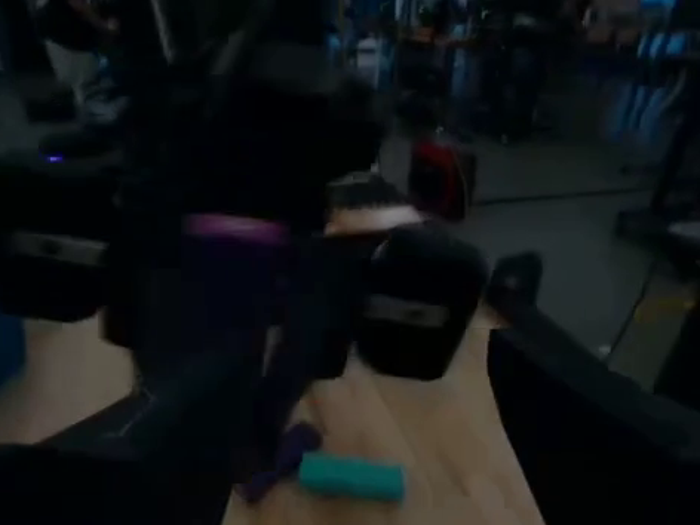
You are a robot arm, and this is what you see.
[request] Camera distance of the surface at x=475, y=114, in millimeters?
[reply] 4694
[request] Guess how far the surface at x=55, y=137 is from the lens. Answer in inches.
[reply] 32.5
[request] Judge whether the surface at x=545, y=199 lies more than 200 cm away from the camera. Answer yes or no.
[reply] yes
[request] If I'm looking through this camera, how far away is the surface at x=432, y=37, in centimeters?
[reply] 472.9
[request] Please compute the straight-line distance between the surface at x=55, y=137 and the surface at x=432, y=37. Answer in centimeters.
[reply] 456.5
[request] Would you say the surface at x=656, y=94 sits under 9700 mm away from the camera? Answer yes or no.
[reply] yes
